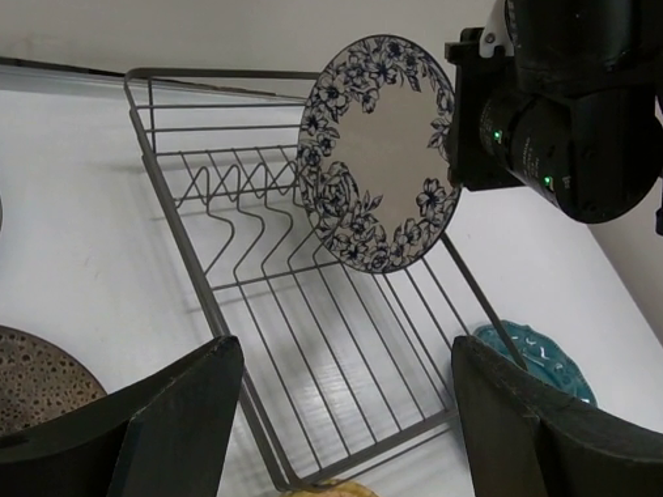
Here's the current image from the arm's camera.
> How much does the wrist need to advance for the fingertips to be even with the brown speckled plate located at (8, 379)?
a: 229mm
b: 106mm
b
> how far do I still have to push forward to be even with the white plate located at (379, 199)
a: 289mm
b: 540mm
a
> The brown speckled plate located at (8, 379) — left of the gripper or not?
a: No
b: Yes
b
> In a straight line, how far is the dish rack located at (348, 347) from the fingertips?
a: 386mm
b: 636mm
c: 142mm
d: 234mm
a
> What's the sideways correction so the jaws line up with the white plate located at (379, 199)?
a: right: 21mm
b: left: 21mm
a
